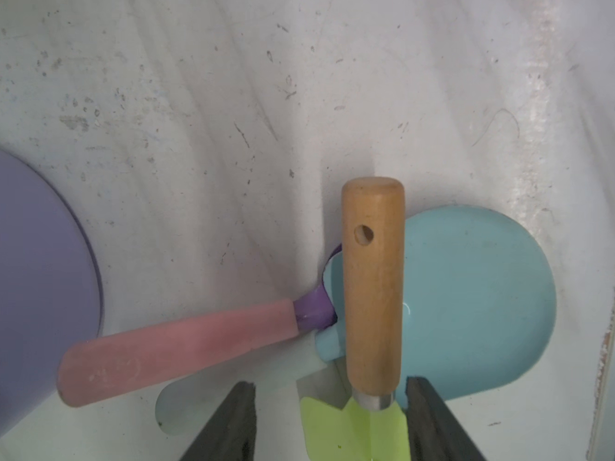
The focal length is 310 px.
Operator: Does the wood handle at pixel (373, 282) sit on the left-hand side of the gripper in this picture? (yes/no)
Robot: No.
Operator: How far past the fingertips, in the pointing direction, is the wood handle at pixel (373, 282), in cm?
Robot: Around 2.4 centimetres.
